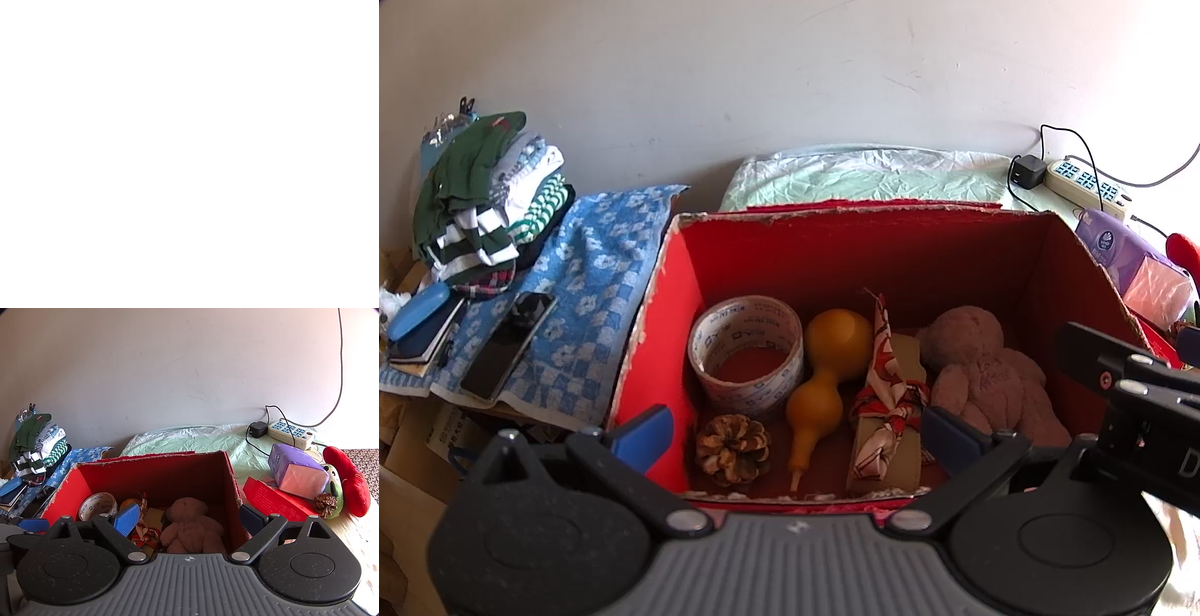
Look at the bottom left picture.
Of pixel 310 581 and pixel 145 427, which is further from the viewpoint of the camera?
pixel 145 427

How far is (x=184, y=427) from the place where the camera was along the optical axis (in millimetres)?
662

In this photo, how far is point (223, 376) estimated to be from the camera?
55.6 centimetres

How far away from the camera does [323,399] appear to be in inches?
21.58

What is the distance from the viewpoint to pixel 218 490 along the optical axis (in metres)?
0.33

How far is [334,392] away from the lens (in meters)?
0.52

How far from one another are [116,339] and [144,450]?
16.83 inches

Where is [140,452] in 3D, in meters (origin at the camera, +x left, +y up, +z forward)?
(0.164, 0.029, 0.563)

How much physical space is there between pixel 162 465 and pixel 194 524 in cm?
11.2

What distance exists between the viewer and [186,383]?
22.66 inches

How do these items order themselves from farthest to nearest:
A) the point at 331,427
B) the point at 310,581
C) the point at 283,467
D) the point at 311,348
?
the point at 331,427 → the point at 311,348 → the point at 283,467 → the point at 310,581

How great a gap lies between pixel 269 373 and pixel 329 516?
504 mm

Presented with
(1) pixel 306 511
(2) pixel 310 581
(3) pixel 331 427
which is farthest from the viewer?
(3) pixel 331 427

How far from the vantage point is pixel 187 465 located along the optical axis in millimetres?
299

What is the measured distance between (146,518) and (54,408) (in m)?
0.75

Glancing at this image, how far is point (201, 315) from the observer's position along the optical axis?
43.3 cm

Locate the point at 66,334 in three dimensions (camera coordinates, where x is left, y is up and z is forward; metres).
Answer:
(0.509, 0.520, 0.441)

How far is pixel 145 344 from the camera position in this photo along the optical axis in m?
0.50

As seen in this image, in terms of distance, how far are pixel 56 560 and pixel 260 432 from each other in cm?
60.8

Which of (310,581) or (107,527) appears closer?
(310,581)

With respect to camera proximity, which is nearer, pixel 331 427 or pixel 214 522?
pixel 214 522

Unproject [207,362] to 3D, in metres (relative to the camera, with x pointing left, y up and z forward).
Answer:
(-0.058, 0.336, 0.530)

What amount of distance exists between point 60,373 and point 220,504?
799 millimetres
